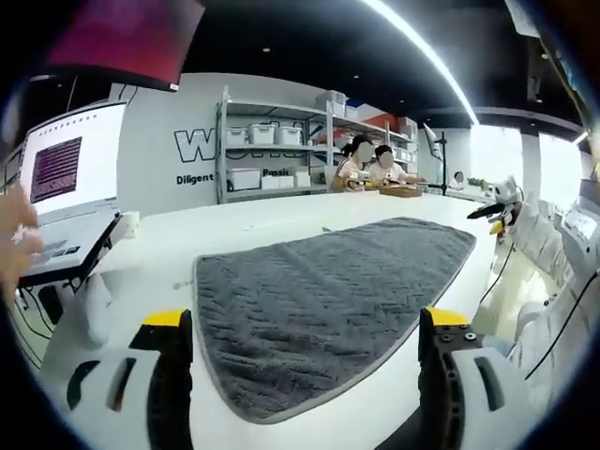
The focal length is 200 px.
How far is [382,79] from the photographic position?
270.7 cm

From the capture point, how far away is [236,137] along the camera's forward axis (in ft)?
7.089

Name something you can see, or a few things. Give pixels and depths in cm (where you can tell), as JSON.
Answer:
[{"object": "laptop", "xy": [66, 187]}, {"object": "white table", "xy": [234, 230], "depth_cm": 57.5}, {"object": "grey textured towel", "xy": [328, 300], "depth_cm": 24.6}]

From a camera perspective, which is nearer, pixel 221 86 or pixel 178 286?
pixel 178 286

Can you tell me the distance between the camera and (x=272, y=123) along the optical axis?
9.168 feet

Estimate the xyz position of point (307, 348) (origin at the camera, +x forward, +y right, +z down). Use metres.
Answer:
(0.168, 0.003, 0.120)

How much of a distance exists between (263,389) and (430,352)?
0.425ft

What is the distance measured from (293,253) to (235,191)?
216.0 cm

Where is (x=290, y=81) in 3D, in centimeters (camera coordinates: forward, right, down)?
(276.8, -23.5, -249.2)

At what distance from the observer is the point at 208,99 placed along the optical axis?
2182 millimetres

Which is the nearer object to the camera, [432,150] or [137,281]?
[137,281]

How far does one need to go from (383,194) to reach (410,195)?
0.222 m

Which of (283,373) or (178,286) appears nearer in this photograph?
(283,373)

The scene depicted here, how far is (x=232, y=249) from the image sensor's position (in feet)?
1.374

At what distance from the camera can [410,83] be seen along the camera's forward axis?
2705 millimetres

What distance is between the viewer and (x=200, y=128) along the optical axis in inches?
88.44

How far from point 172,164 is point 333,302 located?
2768 mm

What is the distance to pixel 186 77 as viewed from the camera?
186.6cm
